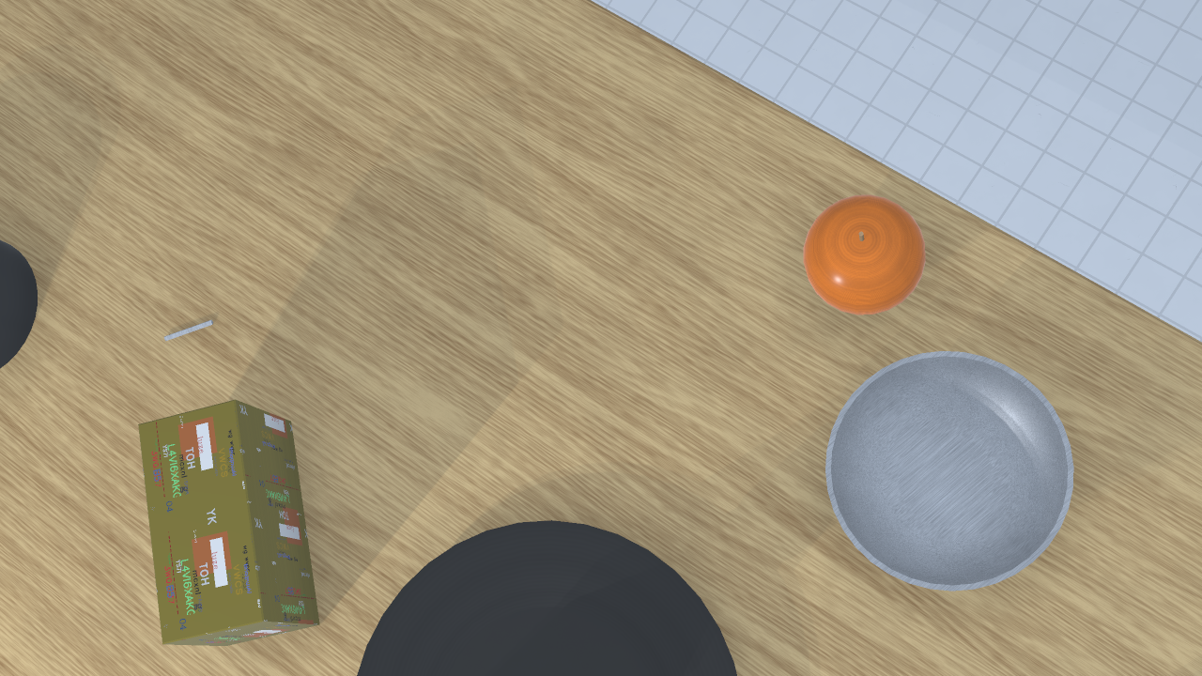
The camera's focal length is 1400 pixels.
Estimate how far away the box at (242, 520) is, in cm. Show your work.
Real size ≈ 9.4 cm
Edges: (151, 534), (303, 512)
Size in pixels = √((303 − 151)² + (534 − 512)²) = 154 px
Depth = focal length × real size ÷ size in pixels = 1400 × 9.4 ÷ 154 = 85.5 cm
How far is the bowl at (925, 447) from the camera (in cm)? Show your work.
Real size ≈ 13.0 cm
Edges: (862, 384), (1036, 557)
Size in pixels = √((1036 − 862)² + (557 − 384)²) = 245 px
Depth = focal length × real size ÷ size in pixels = 1400 × 13.0 ÷ 245 = 74.3 cm
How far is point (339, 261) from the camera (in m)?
0.914
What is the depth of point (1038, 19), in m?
1.800
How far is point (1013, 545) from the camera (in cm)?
76.3
